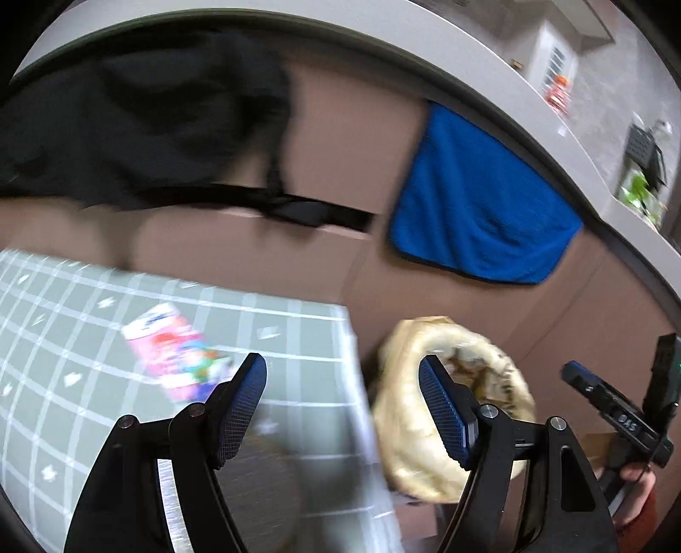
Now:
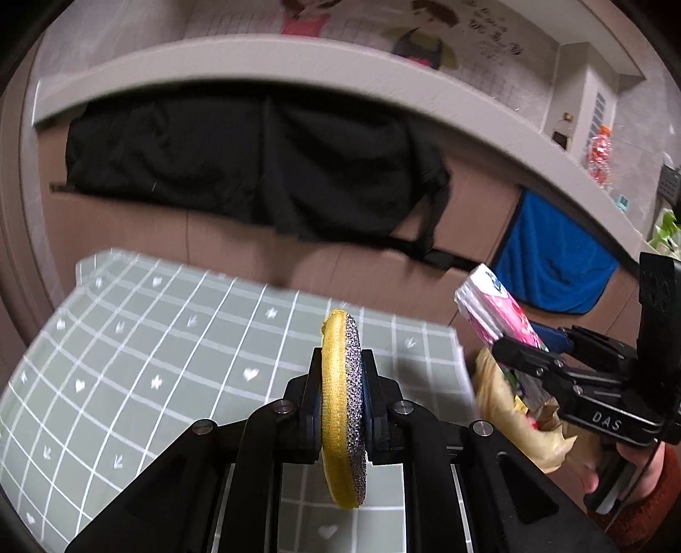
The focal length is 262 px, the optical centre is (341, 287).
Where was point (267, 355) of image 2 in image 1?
[89, 355]
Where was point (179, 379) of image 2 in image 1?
[21, 385]
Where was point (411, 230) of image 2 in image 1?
[248, 173]
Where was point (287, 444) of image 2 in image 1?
on the gripper
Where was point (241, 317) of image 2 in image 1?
[77, 310]
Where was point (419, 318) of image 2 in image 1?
[292, 296]
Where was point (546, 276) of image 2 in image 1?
[481, 234]
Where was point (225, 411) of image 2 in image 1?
[44, 422]
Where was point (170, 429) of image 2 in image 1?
out of view
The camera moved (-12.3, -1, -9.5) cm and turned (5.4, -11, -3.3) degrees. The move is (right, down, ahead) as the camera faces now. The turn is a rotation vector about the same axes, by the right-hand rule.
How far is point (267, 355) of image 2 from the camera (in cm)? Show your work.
Same point in image 1: (89, 355)
Lens distortion: too large to triangulate
Depth ≈ 28.4 cm
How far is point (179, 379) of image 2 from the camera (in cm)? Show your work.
Same point in image 1: (21, 385)
Lens distortion: too large to triangulate
Depth ≈ 22.2 cm
